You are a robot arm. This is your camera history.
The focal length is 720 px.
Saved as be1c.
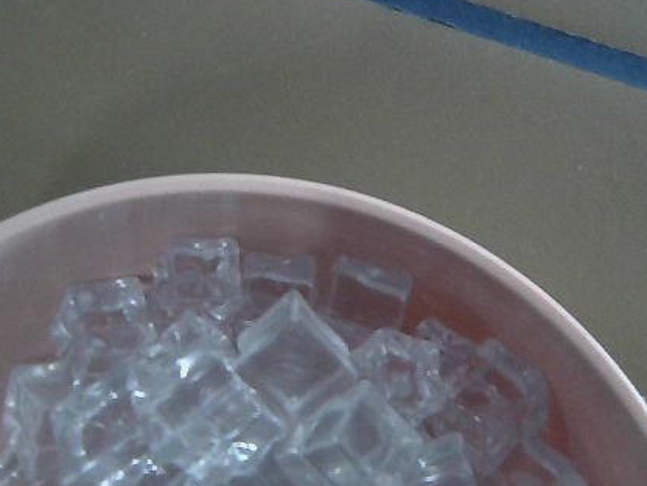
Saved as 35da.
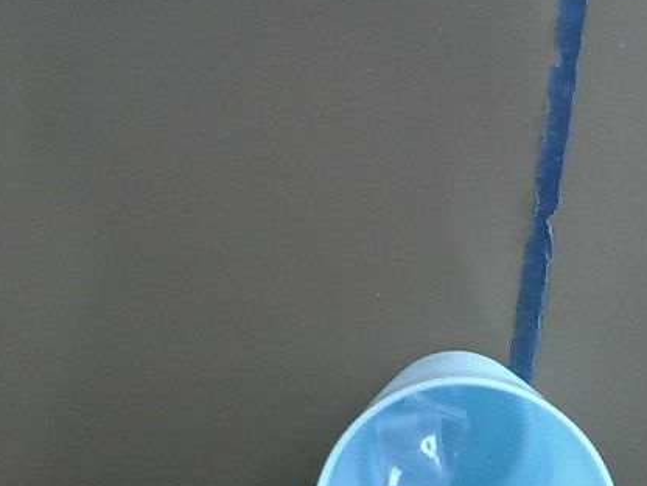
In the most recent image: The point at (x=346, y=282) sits 0.26 m from the camera.
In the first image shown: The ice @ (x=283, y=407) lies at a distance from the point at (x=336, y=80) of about 0.11 m.
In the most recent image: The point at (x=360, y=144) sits 0.26 m from the camera.
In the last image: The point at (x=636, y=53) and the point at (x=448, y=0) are 0.07 m apart.
